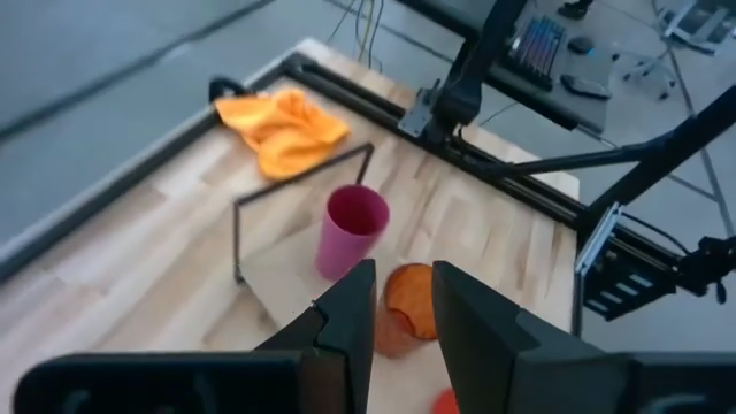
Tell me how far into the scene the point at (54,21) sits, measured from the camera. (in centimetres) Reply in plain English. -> The depth of the point at (54,21) is 210.1 centimetres.
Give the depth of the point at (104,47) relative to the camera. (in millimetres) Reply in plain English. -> The point at (104,47) has a depth from the camera of 2105 millimetres.
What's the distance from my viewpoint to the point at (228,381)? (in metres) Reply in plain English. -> The depth of the point at (228,381) is 0.035 metres.
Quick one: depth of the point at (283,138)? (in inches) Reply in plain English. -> In camera coordinates, the point at (283,138) has a depth of 27.1 inches.
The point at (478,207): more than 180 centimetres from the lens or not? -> No.
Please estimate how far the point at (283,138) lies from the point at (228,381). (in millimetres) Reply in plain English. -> The Euclidean distance from the point at (283,138) to the point at (228,381) measures 686 millimetres.
